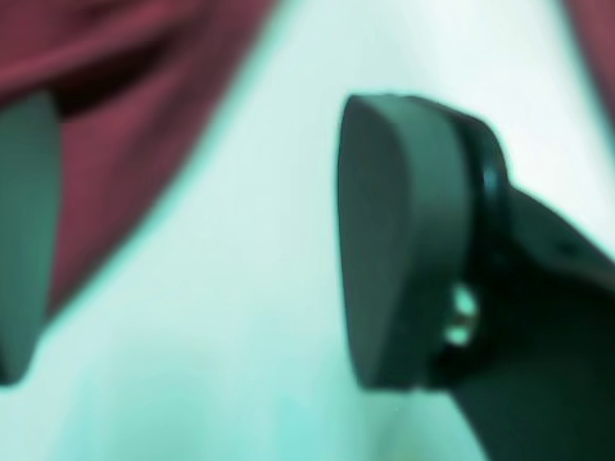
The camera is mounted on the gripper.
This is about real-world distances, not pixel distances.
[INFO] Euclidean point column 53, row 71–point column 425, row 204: 0.132 metres
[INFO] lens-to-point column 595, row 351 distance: 0.075 metres
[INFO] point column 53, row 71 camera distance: 0.180 metres
